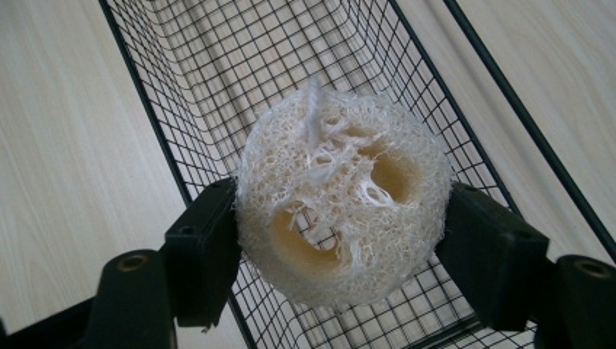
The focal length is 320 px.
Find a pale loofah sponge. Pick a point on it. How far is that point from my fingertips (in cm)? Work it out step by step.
Where the fingertips would meet: at (332, 192), depth ≈ 11.2 cm
Pale loofah sponge: at (345, 165), depth ≈ 7.4 cm
Forward = object depth - fingertip depth = 7.4 - 11.2 = -3.8 cm
Right of the fingertips ≈ 0.0 cm
Down from the fingertips ≈ -0.9 cm
Distance = √(forward² + right² + down²) = √((-3.8)² + 0.0² + (-0.9)²) = 3.9 cm
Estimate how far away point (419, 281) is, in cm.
22.5
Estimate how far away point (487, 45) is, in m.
0.24
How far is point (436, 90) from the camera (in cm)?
23.7
